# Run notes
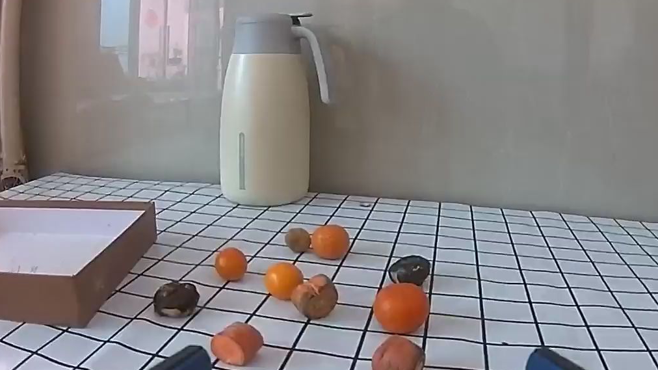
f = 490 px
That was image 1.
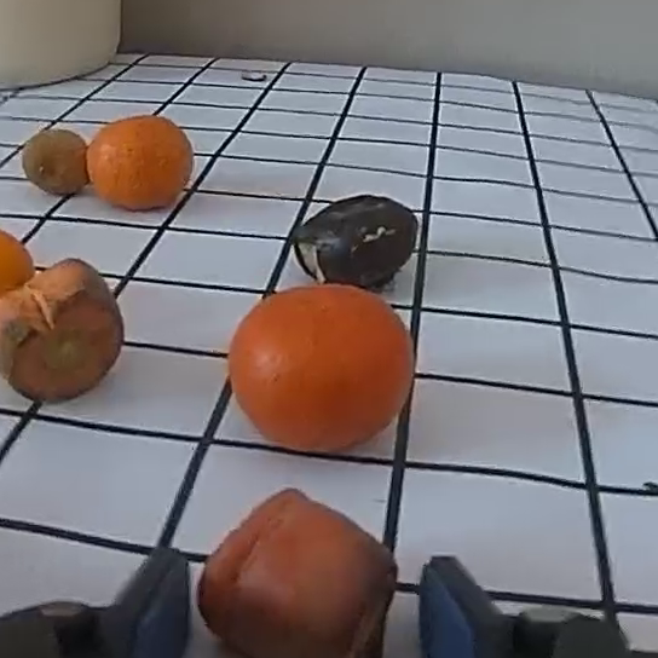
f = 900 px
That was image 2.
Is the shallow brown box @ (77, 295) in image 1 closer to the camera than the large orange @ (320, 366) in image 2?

No

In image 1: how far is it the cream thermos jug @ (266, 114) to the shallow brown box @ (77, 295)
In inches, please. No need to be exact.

15 inches

